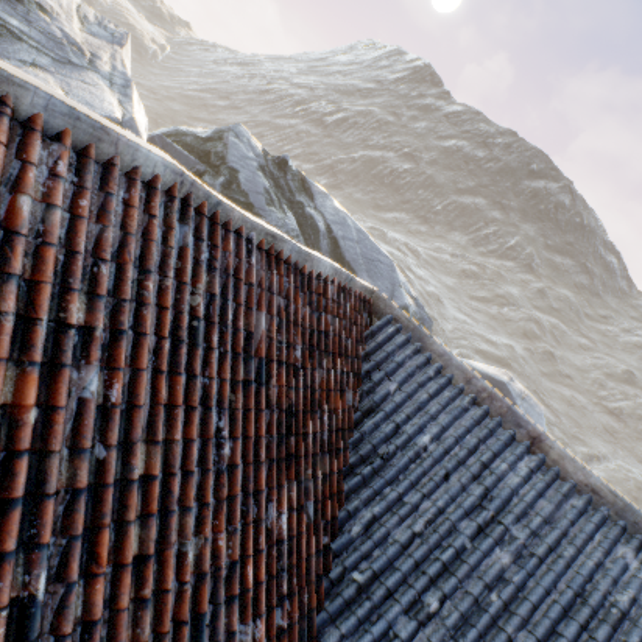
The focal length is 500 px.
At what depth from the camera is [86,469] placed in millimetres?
2738

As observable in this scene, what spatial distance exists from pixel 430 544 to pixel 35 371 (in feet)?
14.7

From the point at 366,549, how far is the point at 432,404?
6.30 feet

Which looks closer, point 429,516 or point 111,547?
point 111,547

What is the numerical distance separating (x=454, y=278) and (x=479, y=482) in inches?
2603

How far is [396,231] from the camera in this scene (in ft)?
259

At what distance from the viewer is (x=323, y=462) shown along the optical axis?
552 centimetres

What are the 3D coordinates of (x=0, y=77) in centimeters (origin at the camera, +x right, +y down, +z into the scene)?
(-165, -126, 230)

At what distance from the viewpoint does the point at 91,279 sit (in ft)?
9.42

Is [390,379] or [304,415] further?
[390,379]

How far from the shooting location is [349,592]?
206 inches

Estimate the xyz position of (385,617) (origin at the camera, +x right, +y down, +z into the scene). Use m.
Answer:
(0.57, 2.74, 5.16)

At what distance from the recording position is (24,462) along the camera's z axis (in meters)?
2.41

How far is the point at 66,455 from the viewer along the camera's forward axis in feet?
8.82

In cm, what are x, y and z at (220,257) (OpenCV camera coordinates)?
(-86, -54, 411)

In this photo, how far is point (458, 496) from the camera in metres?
5.94

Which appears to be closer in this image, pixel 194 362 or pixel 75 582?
pixel 75 582

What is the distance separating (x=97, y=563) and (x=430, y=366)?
492cm

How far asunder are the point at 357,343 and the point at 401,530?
7.24 feet

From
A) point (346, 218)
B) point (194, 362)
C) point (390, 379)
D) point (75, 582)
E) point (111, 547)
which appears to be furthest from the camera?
point (346, 218)

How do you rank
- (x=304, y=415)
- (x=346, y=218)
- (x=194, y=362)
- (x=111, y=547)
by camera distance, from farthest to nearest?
(x=346, y=218), (x=304, y=415), (x=194, y=362), (x=111, y=547)

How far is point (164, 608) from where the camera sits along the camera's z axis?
3.23 m

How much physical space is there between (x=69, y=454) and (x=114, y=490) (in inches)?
15.8
